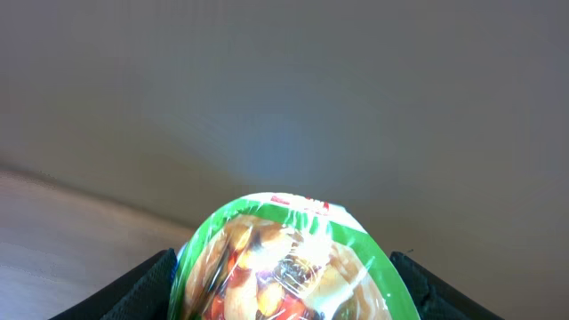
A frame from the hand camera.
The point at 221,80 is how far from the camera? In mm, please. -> 206 mm.
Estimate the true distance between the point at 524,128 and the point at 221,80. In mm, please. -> 203 mm.
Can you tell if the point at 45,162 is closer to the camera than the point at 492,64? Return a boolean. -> False
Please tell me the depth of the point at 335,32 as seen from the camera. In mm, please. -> 169 mm.
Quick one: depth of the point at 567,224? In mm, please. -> 227 mm.
